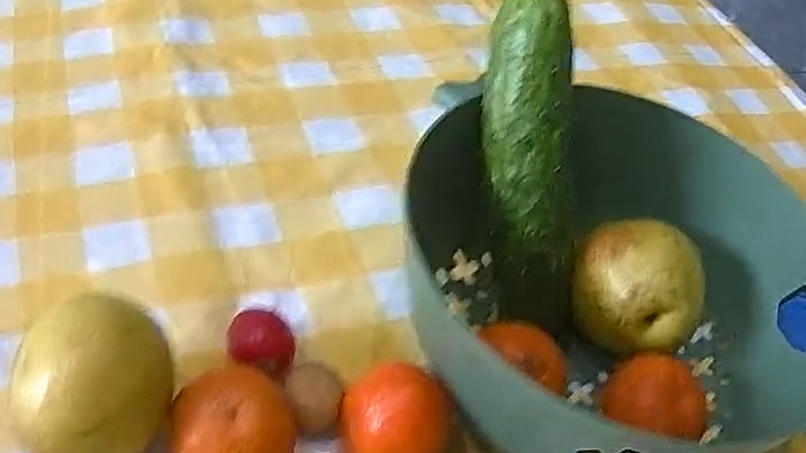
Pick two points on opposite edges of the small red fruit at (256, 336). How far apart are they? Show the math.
Physical size: about 2.9 cm
Opposite edges: (230, 325), (295, 354)
Apparent size = sqrt((295 - 230)^2 + (354 - 325)^2) = 71 px
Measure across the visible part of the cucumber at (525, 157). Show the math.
Physical size: about 3.7 cm
Opposite edges: (483, 158), (570, 157)
Apparent size = sqrt((570 - 483)^2 + (158 - 157)^2) = 87 px
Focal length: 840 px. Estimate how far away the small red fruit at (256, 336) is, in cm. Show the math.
Depth = focal length * physical size / apparent size = 840 * 2.9 / 71 = 34.3 cm
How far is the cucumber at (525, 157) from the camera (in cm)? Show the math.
Depth = focal length * physical size / apparent size = 840 * 3.7 / 87 = 35.7 cm
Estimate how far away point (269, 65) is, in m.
0.481
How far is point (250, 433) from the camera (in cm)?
28.3
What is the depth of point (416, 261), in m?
0.290
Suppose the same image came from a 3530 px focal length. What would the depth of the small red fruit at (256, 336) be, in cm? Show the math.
Depth = focal length * physical size / apparent size = 3530 * 2.9 / 71 = 144.2 cm
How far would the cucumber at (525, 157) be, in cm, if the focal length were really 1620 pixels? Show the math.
Depth = focal length * physical size / apparent size = 1620 * 3.7 / 87 = 68.9 cm
